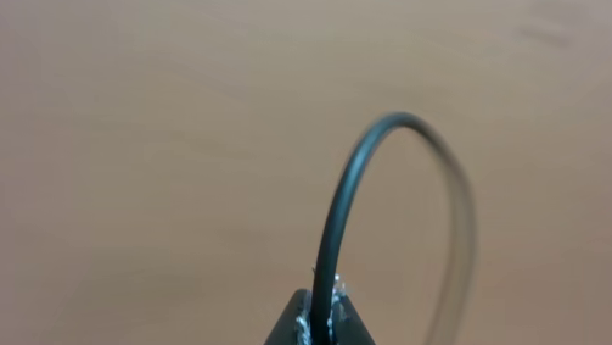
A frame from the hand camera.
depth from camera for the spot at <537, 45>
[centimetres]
In this image, the depth of the spot at <537, 45> is roughly 37.4 cm.
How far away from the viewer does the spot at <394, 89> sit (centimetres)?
The scene depth at the spot at <394, 89> is 37.0 cm.
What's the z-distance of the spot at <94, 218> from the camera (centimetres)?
The distance between the camera and the spot at <94, 218> comes out to 37.9 cm.
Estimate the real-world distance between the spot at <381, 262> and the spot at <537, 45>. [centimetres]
In the real scene, the spot at <381, 262> and the spot at <537, 45> are separated by 28.5 cm, point to point.
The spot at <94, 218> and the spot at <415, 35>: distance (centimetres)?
The real-world distance between the spot at <94, 218> and the spot at <415, 35> is approximately 34.1 cm.
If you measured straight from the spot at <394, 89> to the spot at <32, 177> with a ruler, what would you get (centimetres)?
As the crow flies, the spot at <394, 89> to the spot at <32, 177> is 33.2 cm.
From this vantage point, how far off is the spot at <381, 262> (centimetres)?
The range from the camera to the spot at <381, 262> is 46.8 cm.
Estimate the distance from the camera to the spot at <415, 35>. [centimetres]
The distance between the lens and the spot at <415, 35> is 35.0 cm.
